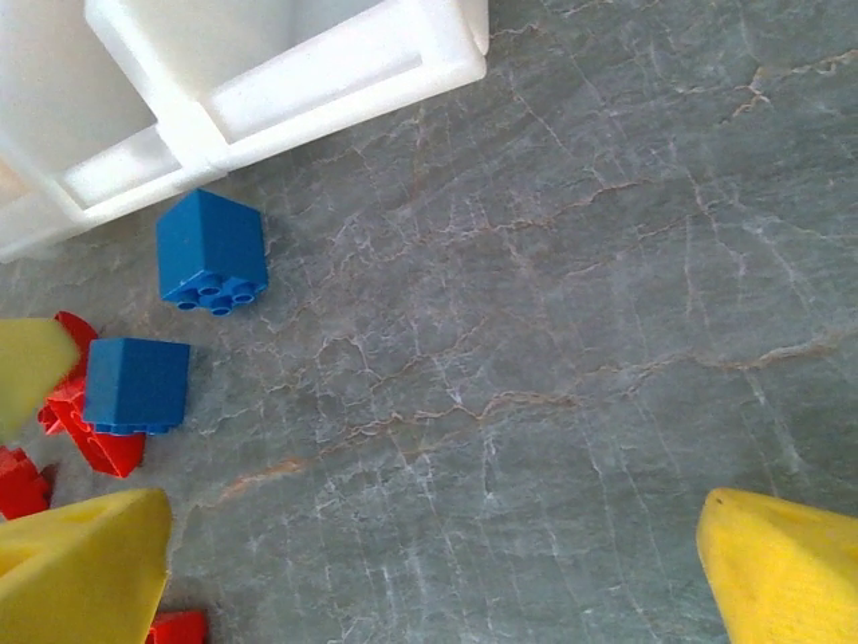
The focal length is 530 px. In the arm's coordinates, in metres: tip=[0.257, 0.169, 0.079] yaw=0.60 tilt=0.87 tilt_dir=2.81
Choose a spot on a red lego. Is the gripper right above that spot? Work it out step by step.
Red lego: pixel (24, 493)
Going straight down, the gripper lands at: (570, 483)
Error right in the image ~ -0.321 m
Error up in the image ~ -0.021 m
Image right, in the arm's axes = (cos(yaw), sin(yaw)) = (cos(0.60), sin(0.60)) = (0.825, 0.565)
Image up, in the arm's axes = (-sin(yaw), cos(yaw)) = (-0.565, 0.825)
Move = error right * image right + error up * image up = -0.321 * (0.825, 0.565) + (-0.021) * (-0.565, 0.825) = (-0.253, -0.199) m
Target = tip + move = (0.257, 0.169) + (-0.253, -0.199) = (0.004, -0.030) m
Length of the move = sqrt((-0.253)**2 + (-0.199)**2) = 0.322 m
Lined up (within 0.02 m)? 0.322 >= 0.02, so no
